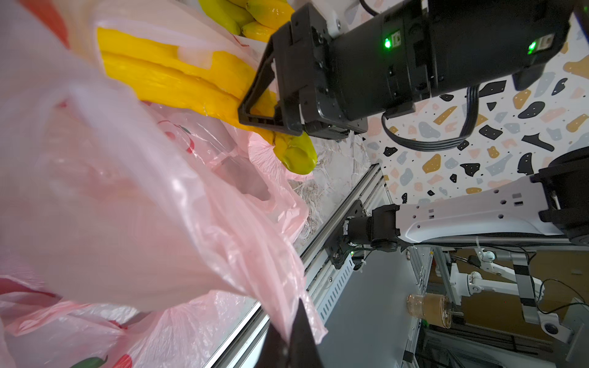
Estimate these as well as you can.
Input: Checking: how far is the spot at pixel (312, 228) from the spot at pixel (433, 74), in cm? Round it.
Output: I'd say 36 cm.
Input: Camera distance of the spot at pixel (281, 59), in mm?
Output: That's 144 mm.
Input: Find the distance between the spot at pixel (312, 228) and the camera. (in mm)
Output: The camera is 450 mm from the spot at pixel (312, 228).
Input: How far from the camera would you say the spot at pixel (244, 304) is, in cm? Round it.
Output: Depth: 32 cm.
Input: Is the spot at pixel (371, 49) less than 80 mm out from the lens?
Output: no
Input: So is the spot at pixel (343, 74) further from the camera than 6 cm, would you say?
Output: yes
